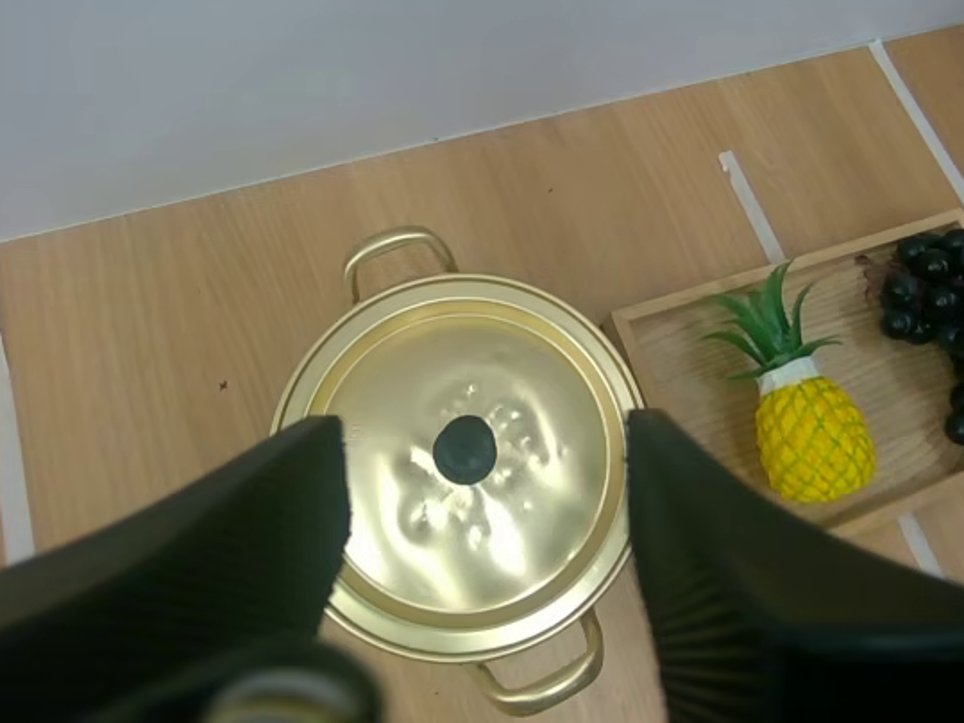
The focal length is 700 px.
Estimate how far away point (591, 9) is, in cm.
38.6
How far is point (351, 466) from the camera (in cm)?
30.5
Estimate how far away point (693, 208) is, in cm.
46.4
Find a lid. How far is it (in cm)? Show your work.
Location: (519, 383)
Opposite edges: (411, 659), (498, 277)
Apparent span = √((498 − 411)² + (659 − 277)²) = 392 px
Actual span ≈ 17.1 cm
Depth = focal length × actual span ÷ apparent span = 700 × 17.1 ÷ 392 = 30.5 cm
